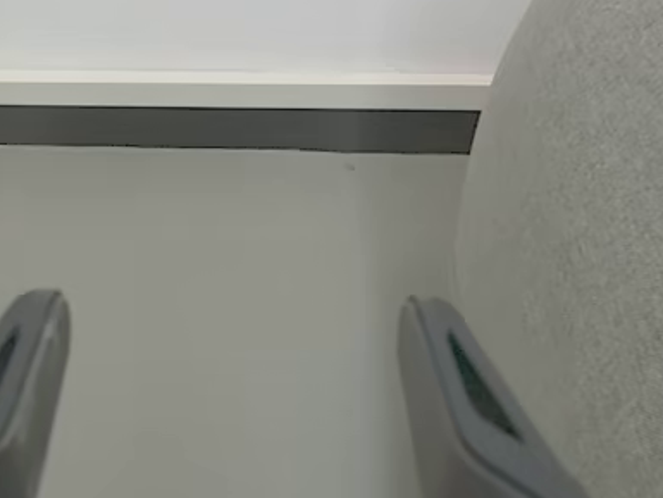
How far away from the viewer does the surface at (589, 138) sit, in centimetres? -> Approx. 26.7 cm.
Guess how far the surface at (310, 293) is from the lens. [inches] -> Approx. 23.1 in.
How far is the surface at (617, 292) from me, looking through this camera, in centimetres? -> Approx. 23.3 cm.
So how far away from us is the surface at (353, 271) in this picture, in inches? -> Approx. 23.8 in.
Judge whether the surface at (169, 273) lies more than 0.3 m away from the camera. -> Yes.
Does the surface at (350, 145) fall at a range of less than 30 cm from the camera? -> No.
